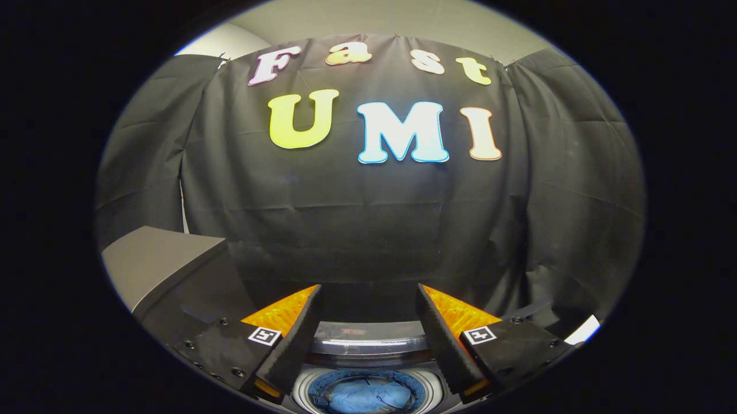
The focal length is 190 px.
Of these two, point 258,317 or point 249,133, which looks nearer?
point 258,317

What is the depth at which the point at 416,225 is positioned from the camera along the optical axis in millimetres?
725

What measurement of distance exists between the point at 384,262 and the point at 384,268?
0.101 feet

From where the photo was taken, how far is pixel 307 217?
2.401 ft

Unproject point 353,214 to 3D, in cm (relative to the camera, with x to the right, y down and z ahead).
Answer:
(-6.0, 3.2, 73.2)

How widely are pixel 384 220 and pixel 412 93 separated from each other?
63.4 centimetres

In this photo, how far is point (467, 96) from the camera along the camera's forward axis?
647 mm

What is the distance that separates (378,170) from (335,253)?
417mm

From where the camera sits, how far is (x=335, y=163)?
717 mm

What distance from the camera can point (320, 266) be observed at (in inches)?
29.33

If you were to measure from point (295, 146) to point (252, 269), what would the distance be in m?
0.655

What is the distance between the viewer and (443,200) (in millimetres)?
709

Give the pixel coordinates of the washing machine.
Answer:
(429, 387)

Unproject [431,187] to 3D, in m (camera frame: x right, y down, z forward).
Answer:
(0.245, -0.088, 0.704)

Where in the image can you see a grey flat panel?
(158, 263)

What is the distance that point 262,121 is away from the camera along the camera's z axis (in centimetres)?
67.1

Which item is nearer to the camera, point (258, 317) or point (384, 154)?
point (258, 317)

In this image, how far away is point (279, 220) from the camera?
724 millimetres
